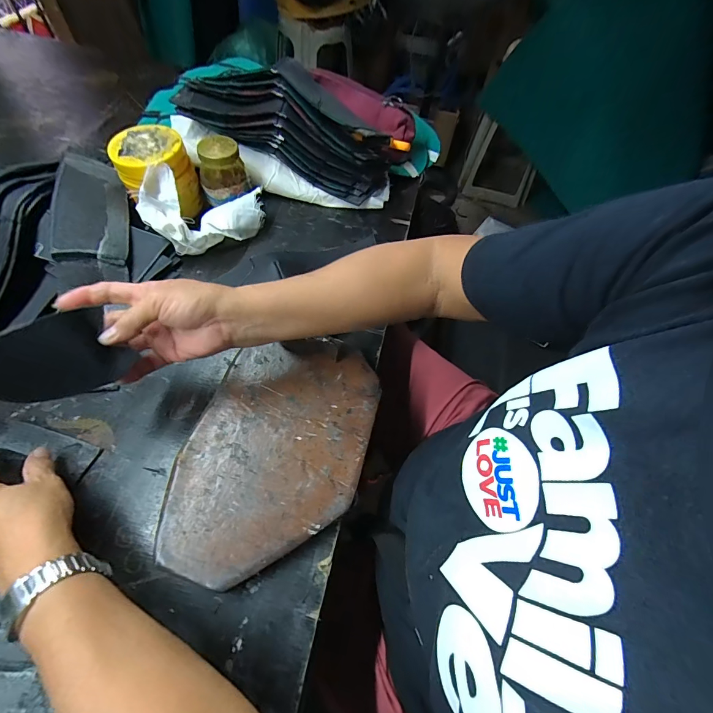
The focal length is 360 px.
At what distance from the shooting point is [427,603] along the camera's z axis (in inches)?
9.97

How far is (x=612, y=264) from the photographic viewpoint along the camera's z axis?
0.221 meters

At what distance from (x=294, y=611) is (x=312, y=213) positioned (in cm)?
52.1

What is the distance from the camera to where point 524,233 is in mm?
279

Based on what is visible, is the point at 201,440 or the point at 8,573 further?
the point at 201,440

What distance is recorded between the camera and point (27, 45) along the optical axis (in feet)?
2.634

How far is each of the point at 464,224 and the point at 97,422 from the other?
1650mm

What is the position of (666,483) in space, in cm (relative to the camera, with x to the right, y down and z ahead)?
(14.5, 5.9, 16.7)

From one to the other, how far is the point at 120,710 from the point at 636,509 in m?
0.297

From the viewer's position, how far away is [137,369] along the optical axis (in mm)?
323

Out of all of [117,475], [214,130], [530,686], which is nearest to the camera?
[530,686]

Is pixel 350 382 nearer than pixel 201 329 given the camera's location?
No

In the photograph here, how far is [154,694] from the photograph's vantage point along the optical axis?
0.681 ft

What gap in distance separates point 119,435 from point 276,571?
21.5cm

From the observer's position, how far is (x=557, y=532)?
213mm

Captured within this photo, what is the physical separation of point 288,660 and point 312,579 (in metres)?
0.059

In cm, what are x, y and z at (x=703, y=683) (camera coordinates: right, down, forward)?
(12.4, 11.7, 12.8)

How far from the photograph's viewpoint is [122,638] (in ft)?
0.741

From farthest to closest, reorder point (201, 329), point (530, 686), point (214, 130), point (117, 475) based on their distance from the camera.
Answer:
point (214, 130) → point (117, 475) → point (201, 329) → point (530, 686)

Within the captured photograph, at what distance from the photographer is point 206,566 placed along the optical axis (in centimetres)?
30.5

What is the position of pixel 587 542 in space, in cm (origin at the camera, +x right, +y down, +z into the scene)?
(12.6, 10.1, 19.5)

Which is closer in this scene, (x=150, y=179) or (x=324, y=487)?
(x=324, y=487)

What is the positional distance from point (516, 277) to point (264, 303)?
8.55 inches
